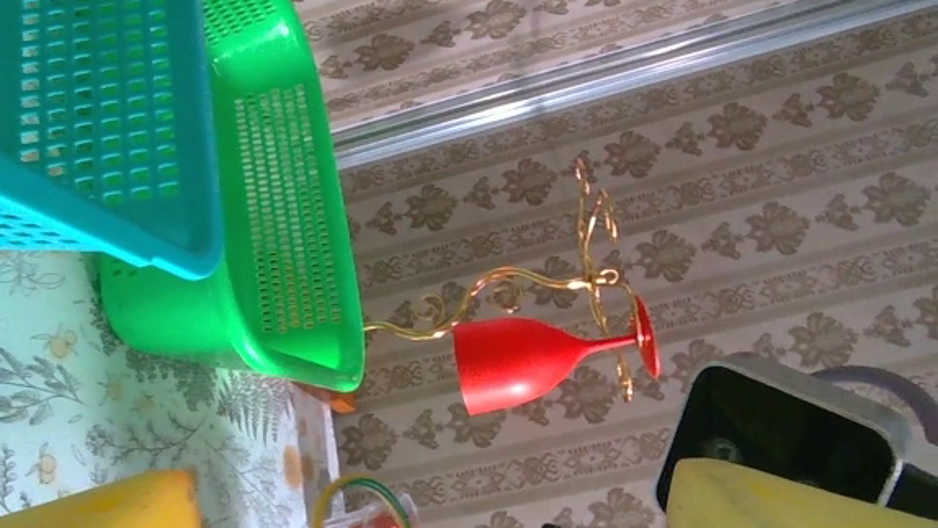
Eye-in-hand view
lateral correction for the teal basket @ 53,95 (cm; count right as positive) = -19.4
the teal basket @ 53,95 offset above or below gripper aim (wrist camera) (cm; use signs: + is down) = -0.7
